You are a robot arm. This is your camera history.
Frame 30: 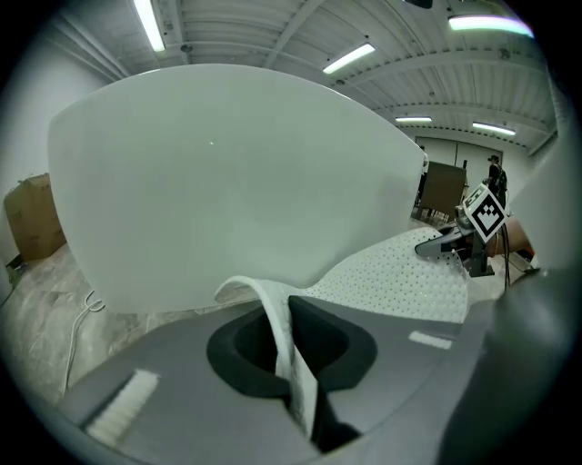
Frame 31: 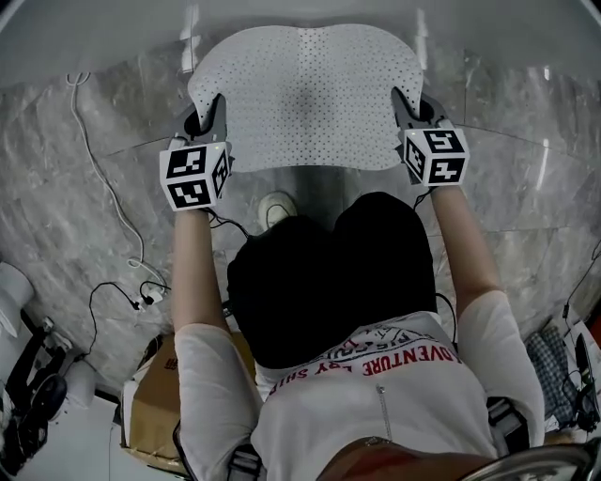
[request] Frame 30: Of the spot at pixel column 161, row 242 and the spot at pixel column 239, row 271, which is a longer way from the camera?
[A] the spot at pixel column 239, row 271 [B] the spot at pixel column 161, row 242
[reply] A
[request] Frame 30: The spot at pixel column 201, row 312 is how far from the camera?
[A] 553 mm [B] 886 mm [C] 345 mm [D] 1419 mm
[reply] C
